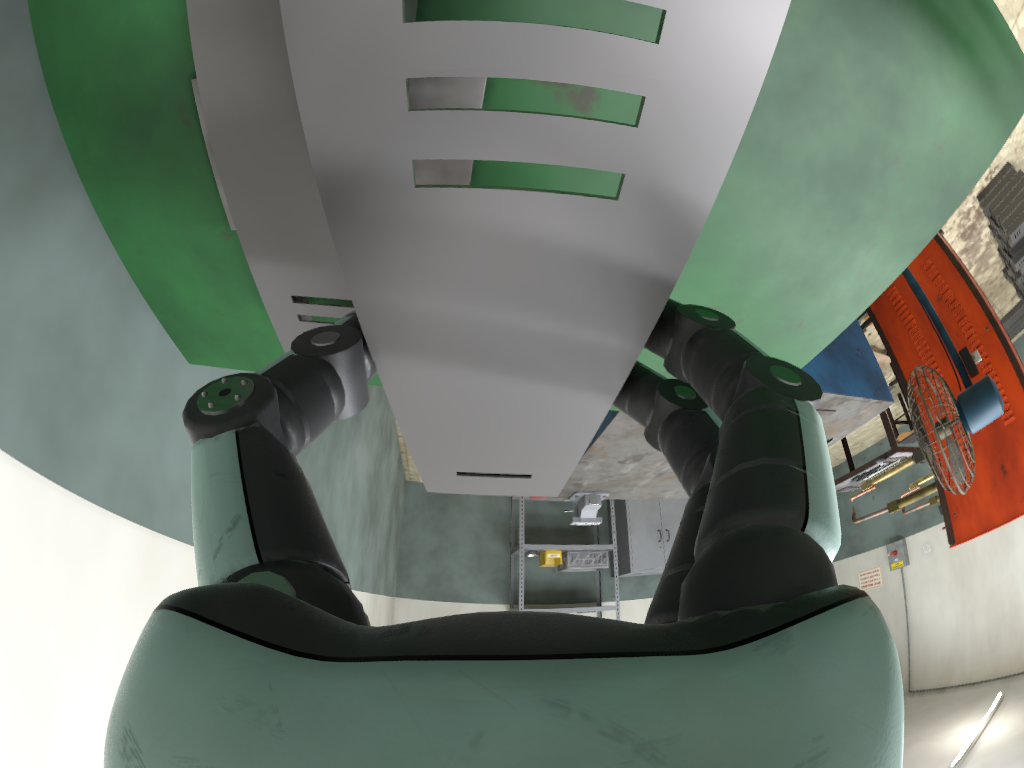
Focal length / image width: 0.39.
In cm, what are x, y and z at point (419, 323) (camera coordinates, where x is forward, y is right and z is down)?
(11.6, -2.7, -1.8)

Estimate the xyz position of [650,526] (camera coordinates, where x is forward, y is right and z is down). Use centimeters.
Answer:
(352.5, 131.7, 135.5)

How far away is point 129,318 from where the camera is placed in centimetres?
27.9

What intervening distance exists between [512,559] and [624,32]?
3908 mm

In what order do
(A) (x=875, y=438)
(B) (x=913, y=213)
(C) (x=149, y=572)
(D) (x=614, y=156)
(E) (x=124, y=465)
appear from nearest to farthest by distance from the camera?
(D) (x=614, y=156) → (B) (x=913, y=213) → (E) (x=124, y=465) → (C) (x=149, y=572) → (A) (x=875, y=438)

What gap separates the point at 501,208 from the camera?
0.083m

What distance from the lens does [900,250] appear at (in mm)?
202

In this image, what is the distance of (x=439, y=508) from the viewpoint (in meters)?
3.719

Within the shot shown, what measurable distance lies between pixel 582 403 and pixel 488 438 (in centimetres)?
5.1

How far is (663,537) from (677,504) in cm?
39.2

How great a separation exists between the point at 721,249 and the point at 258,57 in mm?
276

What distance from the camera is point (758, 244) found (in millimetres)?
225

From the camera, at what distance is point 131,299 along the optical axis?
0.277 m

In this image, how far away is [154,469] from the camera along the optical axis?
0.335 metres

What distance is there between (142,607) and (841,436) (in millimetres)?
2081

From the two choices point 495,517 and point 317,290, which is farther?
point 495,517

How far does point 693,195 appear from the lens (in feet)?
0.251

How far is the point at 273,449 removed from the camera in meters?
0.075

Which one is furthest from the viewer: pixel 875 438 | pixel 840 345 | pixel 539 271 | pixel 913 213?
pixel 875 438

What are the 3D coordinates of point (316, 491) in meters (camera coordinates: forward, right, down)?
(1.006, -0.544, 0.299)

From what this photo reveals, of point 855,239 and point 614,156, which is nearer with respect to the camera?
point 614,156

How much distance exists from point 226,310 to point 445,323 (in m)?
0.286

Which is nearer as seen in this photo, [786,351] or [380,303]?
[380,303]
